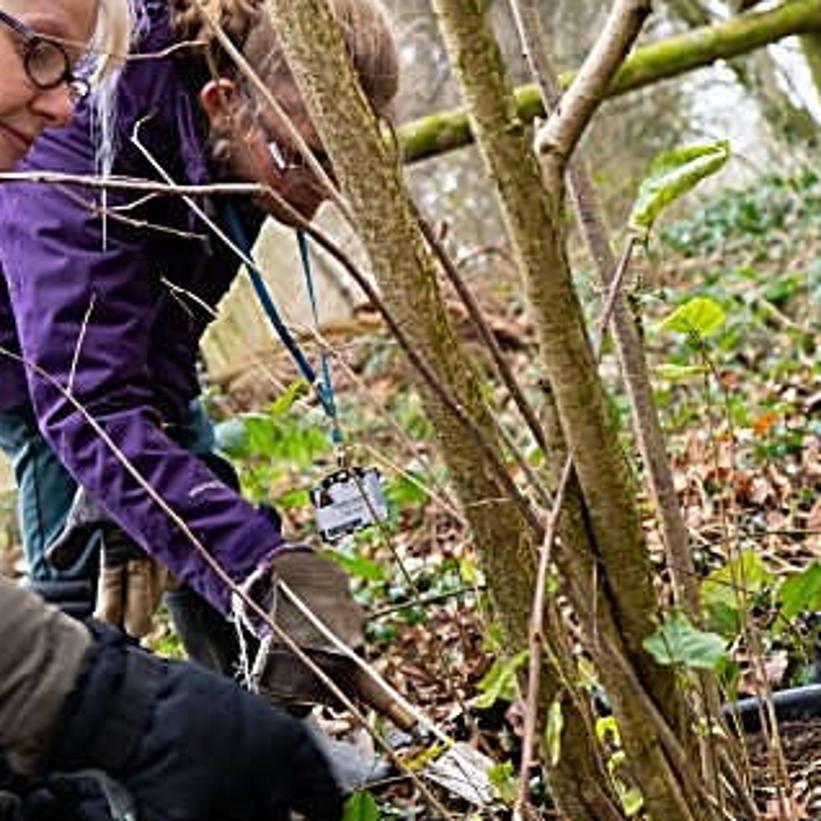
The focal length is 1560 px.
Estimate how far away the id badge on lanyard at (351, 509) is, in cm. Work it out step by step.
Endpoints: (315, 512), (385, 497)
Real size ~ 10.3 cm
Apparent size = sqrt((385 - 315)**2 + (512 - 497)**2) = 72 px
Depth = focal length * real size / apparent size = 1560 * 10.3 / 72 = 223.2 cm
